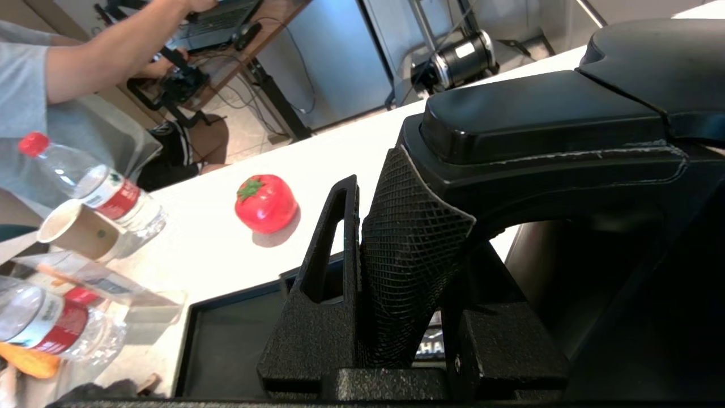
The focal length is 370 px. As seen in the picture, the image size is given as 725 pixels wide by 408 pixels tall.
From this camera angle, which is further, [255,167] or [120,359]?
[255,167]

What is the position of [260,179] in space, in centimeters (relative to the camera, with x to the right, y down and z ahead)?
(-13.2, -3.9, 47.2)

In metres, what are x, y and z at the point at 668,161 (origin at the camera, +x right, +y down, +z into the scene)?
(0.058, -0.009, 0.069)

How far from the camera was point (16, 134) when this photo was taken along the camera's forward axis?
0.735m

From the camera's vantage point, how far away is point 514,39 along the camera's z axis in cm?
150.2

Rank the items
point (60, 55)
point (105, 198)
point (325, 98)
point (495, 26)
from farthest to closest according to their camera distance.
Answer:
point (325, 98) > point (495, 26) > point (60, 55) > point (105, 198)

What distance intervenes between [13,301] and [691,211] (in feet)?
1.828

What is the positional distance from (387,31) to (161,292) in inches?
58.10

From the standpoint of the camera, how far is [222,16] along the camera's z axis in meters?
1.185

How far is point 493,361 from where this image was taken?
0.073 metres

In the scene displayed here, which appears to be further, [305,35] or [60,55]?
[305,35]

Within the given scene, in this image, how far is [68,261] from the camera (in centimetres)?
39.1

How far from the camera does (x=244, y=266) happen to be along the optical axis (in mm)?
480

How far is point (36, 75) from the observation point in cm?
69.6

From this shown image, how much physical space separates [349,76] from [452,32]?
58.0 centimetres

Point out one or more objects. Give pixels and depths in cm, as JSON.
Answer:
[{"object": "red tomato", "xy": [264, 204], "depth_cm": 45.3}, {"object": "paper cup", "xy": [79, 230], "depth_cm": 55.7}]

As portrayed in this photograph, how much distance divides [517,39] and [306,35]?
89.7 cm

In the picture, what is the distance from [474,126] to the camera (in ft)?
0.241
